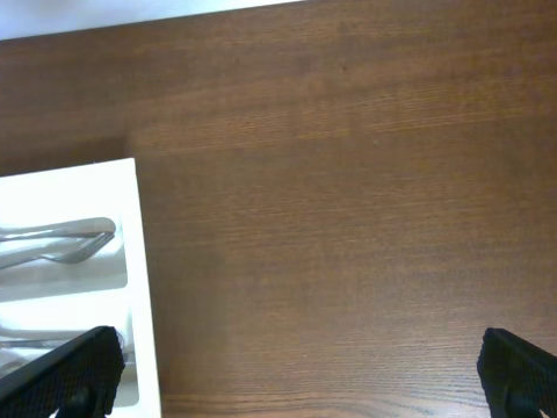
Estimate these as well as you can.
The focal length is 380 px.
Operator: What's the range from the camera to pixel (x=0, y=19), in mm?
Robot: 397 millimetres.
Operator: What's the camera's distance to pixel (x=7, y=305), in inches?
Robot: 15.3 inches.
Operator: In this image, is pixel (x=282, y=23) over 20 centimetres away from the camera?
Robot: Yes.
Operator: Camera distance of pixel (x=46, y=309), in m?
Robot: 0.393 metres.
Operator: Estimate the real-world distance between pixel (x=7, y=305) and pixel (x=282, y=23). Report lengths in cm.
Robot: 40.3 centimetres.
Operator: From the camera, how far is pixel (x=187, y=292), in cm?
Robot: 38.2 centimetres.
